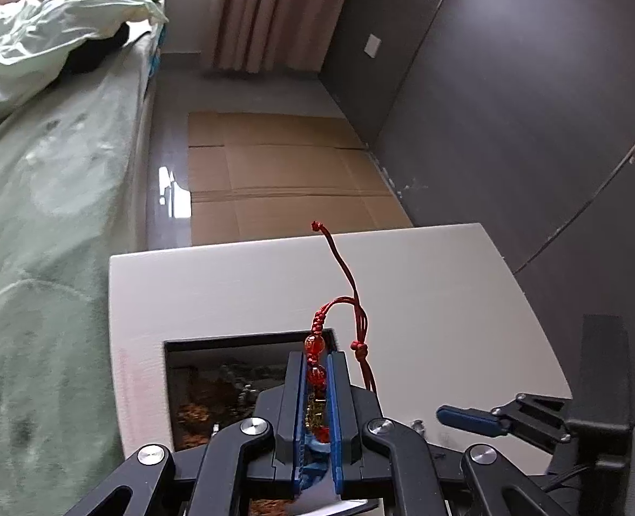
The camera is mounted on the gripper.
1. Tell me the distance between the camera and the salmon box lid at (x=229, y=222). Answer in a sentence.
This image doesn't seem to have a salmon box lid in it.
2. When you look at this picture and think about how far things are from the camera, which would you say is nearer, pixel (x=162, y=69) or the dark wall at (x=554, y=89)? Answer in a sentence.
It looks like the dark wall at (x=554, y=89) is nearer.
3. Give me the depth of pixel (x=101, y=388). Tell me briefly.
Roughly 0.188 m from the viewpoint.
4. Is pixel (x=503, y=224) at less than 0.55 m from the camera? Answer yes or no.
no
